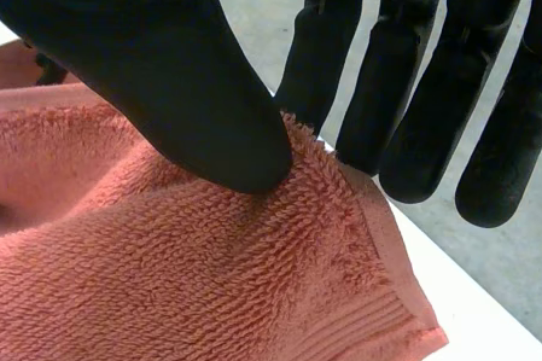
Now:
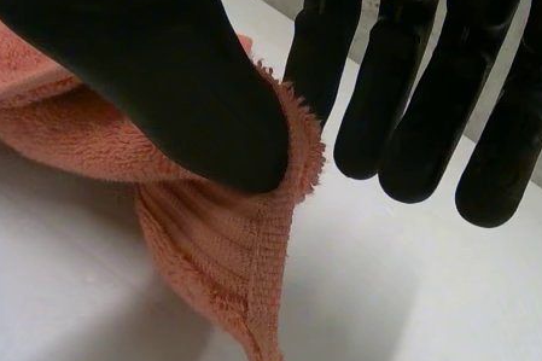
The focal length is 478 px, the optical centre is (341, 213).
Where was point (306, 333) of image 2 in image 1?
out of view
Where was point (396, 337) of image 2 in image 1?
out of view
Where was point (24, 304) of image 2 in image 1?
out of view
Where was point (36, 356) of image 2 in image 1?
out of view
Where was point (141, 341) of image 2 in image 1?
out of view
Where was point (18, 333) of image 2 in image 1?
out of view
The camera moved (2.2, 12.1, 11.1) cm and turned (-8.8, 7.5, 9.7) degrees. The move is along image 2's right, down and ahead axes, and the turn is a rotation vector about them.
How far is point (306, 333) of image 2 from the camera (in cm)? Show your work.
Match in image 1: out of view, so can't triangulate
Estimated depth ≈ 20.2 cm
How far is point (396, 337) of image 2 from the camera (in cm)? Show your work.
Match in image 1: out of view, so can't triangulate
Estimated depth ≈ 23.0 cm
